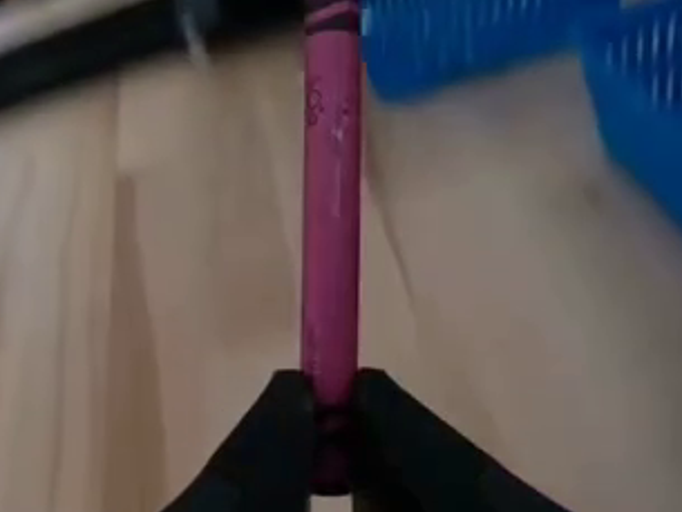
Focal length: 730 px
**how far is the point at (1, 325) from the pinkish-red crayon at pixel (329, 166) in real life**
12.3 inches.

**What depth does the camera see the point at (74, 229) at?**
15.5 inches.

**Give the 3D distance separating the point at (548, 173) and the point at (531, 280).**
2.5 inches.

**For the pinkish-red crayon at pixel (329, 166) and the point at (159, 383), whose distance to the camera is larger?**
The point at (159, 383).

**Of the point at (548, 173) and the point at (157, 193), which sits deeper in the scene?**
The point at (157, 193).

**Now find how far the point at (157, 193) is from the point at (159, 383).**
5.2 inches.

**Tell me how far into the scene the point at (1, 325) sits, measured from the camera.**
14.0 inches.

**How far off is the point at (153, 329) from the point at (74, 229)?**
4.1 inches.

